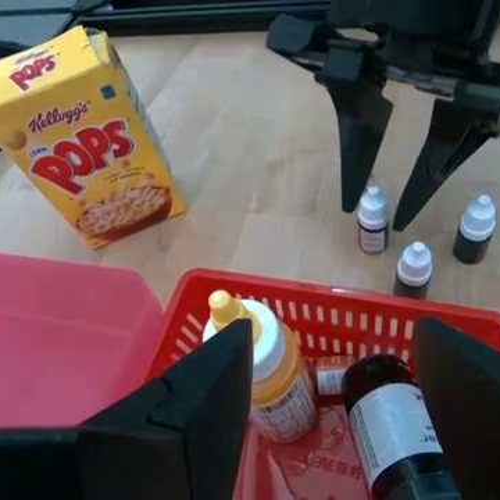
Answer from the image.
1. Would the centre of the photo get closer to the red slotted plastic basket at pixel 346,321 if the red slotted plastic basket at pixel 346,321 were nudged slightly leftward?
Yes.
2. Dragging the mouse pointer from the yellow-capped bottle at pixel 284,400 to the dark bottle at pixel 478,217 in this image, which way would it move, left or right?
Right.
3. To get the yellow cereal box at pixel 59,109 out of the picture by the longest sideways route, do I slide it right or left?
Right.
